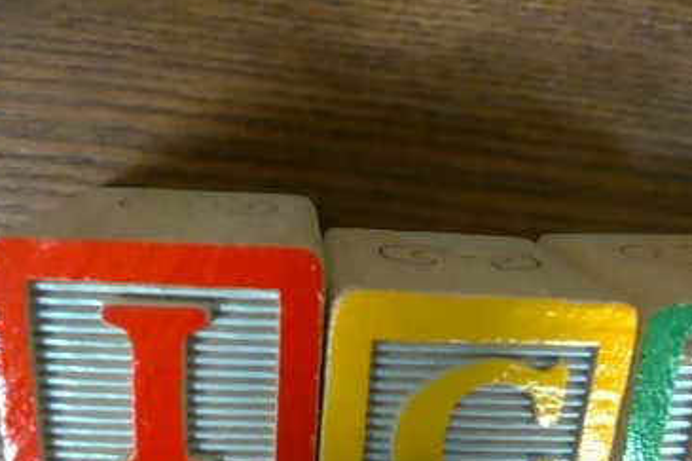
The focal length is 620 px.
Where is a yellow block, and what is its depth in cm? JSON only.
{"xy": [374, 315], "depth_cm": 5.7}
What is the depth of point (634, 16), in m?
0.080
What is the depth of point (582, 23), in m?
0.080
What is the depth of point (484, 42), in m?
0.080
